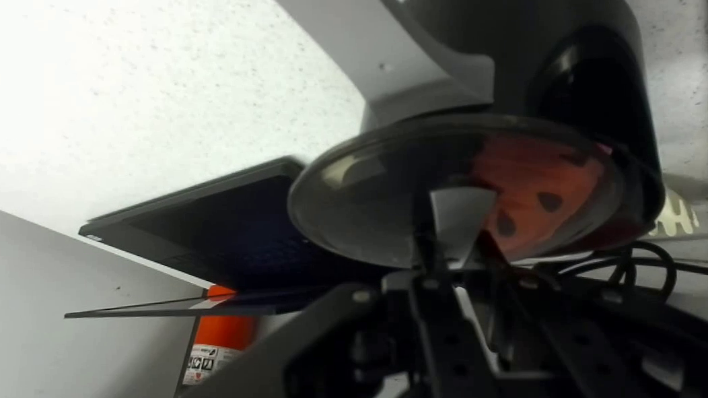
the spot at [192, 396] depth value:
0.09 m
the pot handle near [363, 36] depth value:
0.11 m
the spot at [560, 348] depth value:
0.09 m
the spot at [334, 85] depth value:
0.27 m
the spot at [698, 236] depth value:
0.35 m
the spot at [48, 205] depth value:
0.55 m
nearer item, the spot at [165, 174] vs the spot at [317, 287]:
the spot at [165, 174]
